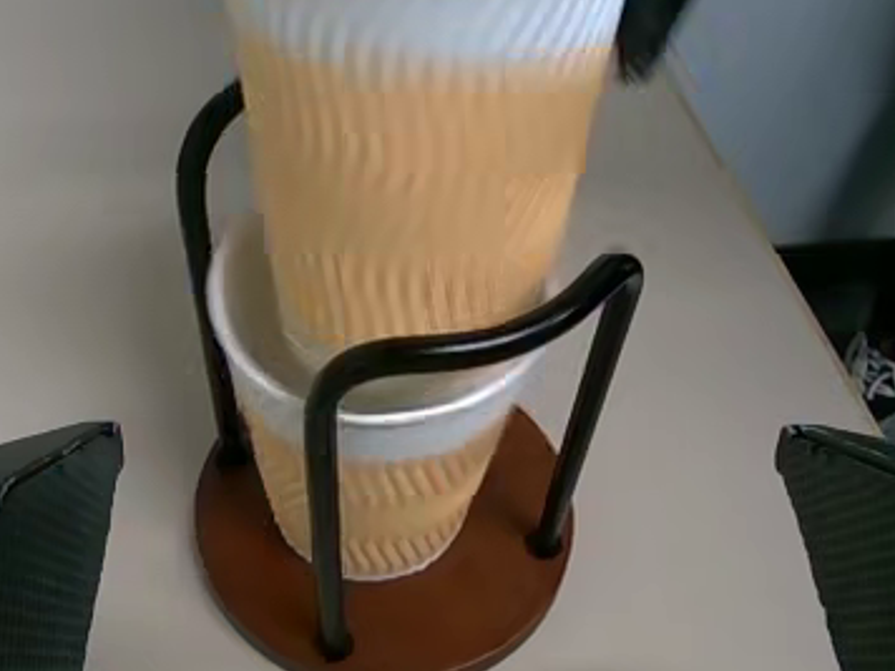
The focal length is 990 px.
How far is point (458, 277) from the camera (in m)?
0.173
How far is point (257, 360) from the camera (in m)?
0.209
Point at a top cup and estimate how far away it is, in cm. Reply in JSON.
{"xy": [426, 33], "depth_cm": 13.9}
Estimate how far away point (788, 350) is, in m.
0.324
